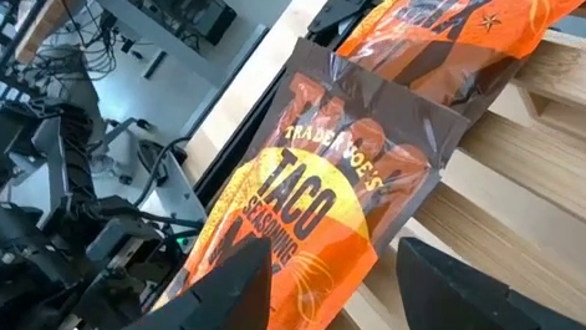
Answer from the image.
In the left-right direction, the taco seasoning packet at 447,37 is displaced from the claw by 34 mm to the right.
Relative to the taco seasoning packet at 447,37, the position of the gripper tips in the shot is lower.
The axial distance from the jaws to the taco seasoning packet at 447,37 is 34 mm.
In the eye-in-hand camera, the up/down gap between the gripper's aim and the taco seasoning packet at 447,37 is 56 mm up.
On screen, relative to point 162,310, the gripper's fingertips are higher.
